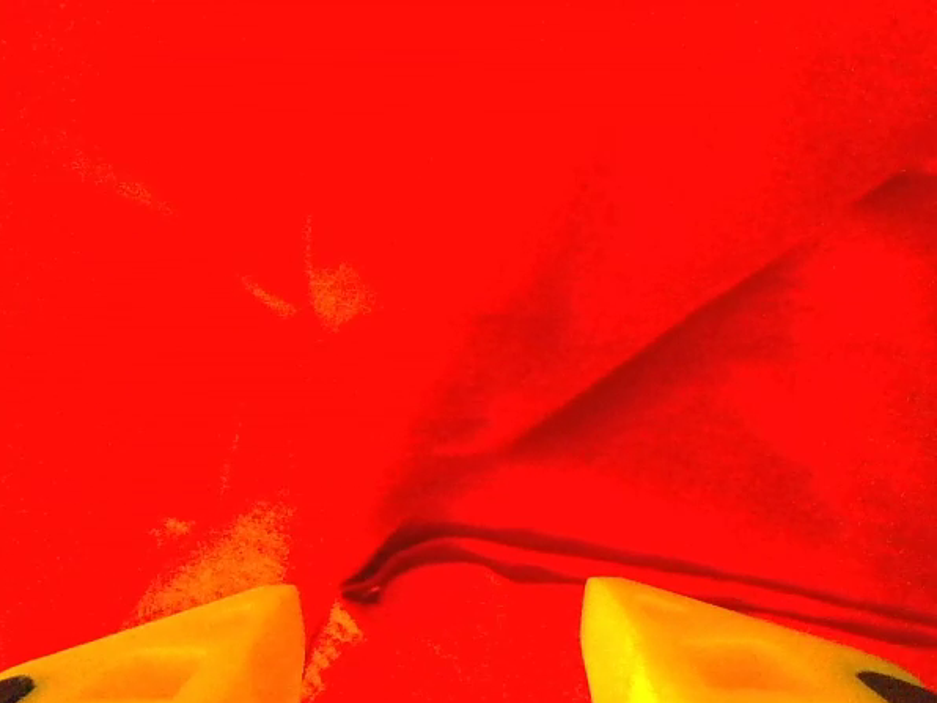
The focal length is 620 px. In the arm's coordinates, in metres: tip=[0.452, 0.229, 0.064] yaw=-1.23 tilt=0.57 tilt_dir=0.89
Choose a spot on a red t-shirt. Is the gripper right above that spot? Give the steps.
Red t-shirt: at (403, 236)
Spot straight below the gripper: (502, 548)
Offset right in the image: about -0.020 m
Offset up in the image: about 0.069 m
Image right, in the arm's axes = (cos(yaw), sin(yaw)) = (cos(-1.23), sin(-1.23)) = (0.334, -0.942)
Image up, in the arm's axes = (-sin(yaw), cos(yaw)) = (0.942, 0.334)
Move = offset right * image right + offset up * image up = -0.020 * (0.334, -0.942) + 0.069 * (0.942, 0.334) = (0.058, 0.042) m
New position = tip + move = (0.452, 0.229) + (0.058, 0.042) = (0.510, 0.271) m
Length of the move = sqrt(0.058^2 + 0.042^2) = 0.072 m
Lined up (within 0.02 m)? 0.072 >= 0.02, so no
